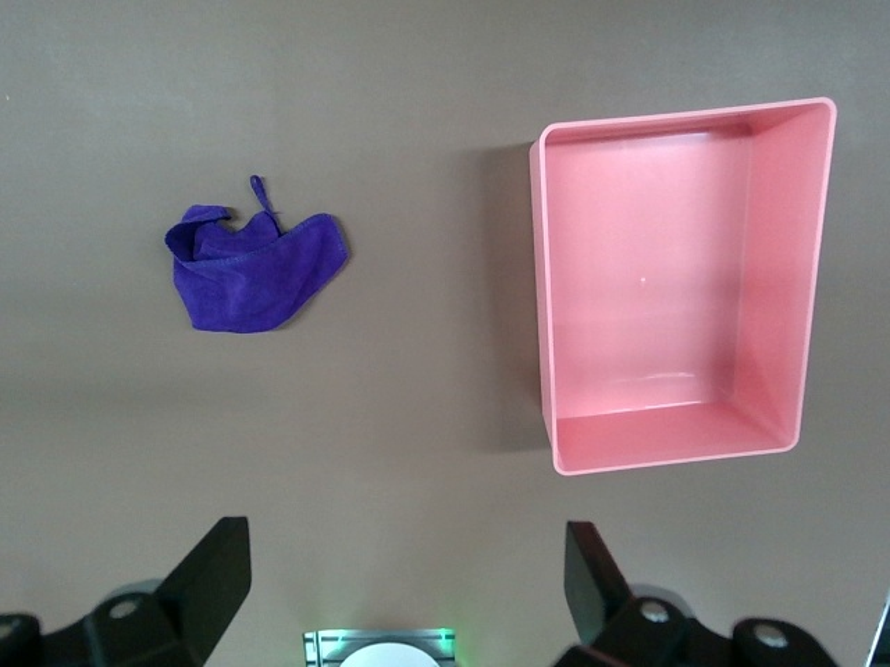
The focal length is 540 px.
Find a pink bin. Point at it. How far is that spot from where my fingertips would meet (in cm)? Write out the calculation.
Where the fingertips would meet: pixel (413, 531), depth ≈ 16.4 cm
Pink bin: pixel (677, 221), depth ≈ 54.4 cm
Forward = object depth - fingertip depth = 54.4 - 16.4 = 38.0 cm
Right of the fingertips ≈ 24.4 cm
Down from the fingertips ≈ -17.6 cm
Distance = sqrt(forward^2 + right^2 + down^2) = sqrt(38.0^2 + 24.4^2 + (-17.6)^2) = 48.5 cm
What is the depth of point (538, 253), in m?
0.512
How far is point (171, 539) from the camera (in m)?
0.645
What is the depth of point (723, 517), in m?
0.660
